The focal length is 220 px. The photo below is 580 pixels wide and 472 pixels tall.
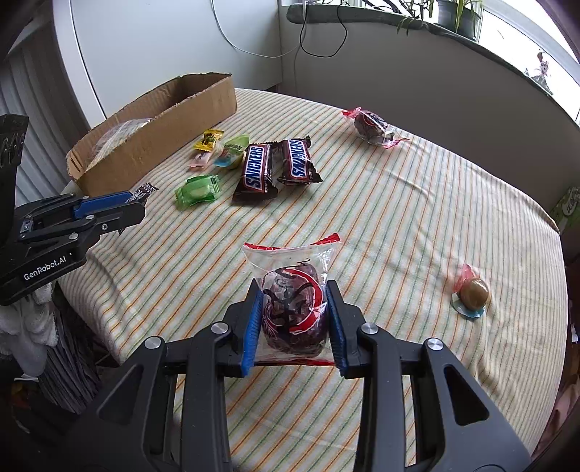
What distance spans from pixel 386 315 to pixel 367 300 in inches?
0.70

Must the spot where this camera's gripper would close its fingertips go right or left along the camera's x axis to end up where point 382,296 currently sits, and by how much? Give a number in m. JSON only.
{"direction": "right", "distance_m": 0.065}

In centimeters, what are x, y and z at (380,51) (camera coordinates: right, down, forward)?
(25.3, -50.4, 44.7)

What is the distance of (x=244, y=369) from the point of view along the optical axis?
0.063m

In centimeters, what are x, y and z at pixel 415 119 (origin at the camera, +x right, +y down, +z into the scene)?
(37.5, -33.1, 54.1)

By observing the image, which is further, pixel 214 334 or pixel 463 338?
pixel 463 338

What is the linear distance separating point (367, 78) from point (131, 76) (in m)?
0.629

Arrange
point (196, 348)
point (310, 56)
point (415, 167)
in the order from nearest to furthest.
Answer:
point (196, 348), point (415, 167), point (310, 56)

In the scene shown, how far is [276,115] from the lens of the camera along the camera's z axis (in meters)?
0.295

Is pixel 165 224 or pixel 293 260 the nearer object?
pixel 293 260

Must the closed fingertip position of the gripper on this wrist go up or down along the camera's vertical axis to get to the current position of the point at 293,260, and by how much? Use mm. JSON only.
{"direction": "up", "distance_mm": 21}

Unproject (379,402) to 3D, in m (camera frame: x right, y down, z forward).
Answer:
(0.023, 0.044, 0.041)

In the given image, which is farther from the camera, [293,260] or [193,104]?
[193,104]

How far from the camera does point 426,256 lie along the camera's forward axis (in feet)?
0.533

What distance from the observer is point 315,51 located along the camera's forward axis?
54.7 centimetres

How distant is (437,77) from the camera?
15.94 inches

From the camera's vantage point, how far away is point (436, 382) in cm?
4.4

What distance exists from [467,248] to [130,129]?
0.429 m

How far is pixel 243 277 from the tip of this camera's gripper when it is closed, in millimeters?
46

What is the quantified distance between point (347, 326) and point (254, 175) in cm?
15.7

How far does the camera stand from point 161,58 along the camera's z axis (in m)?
0.324

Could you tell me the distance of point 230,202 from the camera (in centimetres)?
20.3

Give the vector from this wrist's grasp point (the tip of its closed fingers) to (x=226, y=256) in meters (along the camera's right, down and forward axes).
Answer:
(-0.051, -0.015, 0.039)

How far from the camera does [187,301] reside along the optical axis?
14.7cm

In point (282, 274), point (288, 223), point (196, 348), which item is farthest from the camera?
point (288, 223)

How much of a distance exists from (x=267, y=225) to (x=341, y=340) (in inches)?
5.01
